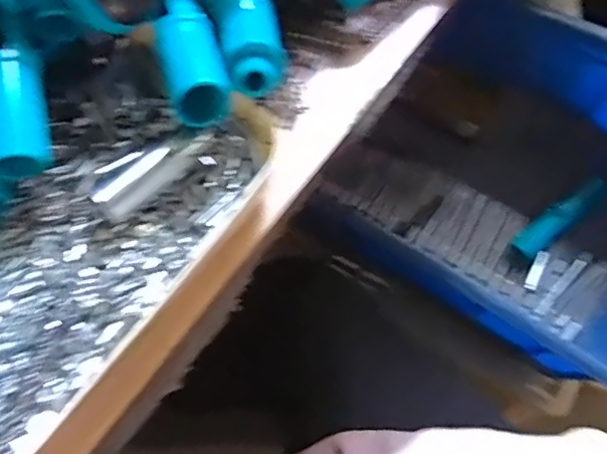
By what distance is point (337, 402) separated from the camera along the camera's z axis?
56.5 cm

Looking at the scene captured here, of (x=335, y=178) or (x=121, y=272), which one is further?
(x=335, y=178)

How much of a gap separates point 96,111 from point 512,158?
1.743 ft

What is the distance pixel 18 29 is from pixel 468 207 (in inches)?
20.40

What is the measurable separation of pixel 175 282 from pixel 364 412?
0.339m

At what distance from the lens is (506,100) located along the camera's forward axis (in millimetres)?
699

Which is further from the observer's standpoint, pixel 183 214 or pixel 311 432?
pixel 311 432

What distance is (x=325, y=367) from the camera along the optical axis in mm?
570

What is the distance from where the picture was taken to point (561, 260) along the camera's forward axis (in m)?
0.652

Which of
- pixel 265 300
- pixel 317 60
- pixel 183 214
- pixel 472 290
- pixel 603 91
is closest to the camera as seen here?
pixel 183 214

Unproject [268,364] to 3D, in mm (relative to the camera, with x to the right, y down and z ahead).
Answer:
(-36, 133, 568)

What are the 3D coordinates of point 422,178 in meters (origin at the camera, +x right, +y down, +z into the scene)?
(0.137, -0.059, 0.690)

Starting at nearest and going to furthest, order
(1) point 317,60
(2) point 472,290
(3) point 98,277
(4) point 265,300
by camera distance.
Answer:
1. (3) point 98,277
2. (1) point 317,60
3. (2) point 472,290
4. (4) point 265,300

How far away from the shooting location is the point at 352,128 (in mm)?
377

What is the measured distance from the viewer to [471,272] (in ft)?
2.119

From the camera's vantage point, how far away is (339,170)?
0.691 meters

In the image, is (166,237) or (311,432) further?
(311,432)

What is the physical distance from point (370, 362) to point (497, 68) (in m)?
0.360

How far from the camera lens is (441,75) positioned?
70.5 centimetres

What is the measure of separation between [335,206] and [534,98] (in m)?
0.302

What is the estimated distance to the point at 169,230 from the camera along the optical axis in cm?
29.7

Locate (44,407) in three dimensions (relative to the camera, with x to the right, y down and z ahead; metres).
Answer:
(-0.114, 0.079, 0.246)

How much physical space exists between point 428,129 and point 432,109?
0.93 inches
